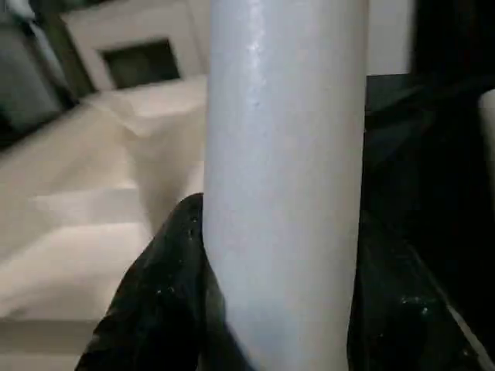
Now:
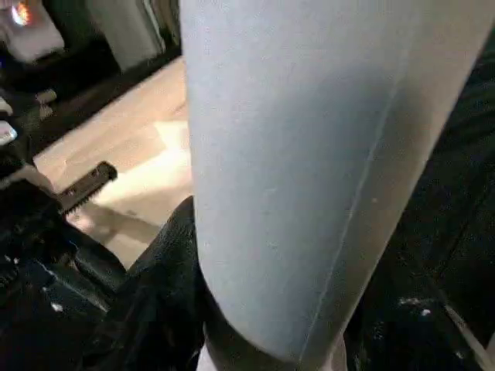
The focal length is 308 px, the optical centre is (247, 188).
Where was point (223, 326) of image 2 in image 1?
on the gripper
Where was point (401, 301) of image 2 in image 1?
on the gripper
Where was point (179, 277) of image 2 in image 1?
on the gripper
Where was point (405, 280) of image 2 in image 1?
on the gripper
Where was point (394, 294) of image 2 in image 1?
on the gripper
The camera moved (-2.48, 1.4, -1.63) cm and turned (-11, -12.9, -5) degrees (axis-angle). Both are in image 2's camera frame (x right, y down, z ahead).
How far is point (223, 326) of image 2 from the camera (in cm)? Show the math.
Match in image 1: it moves with the camera, so can't triangulate
Estimated depth ≈ 7.5 cm
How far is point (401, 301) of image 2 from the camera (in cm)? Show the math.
Match in image 1: it moves with the camera, so can't triangulate
Estimated depth ≈ 6.2 cm
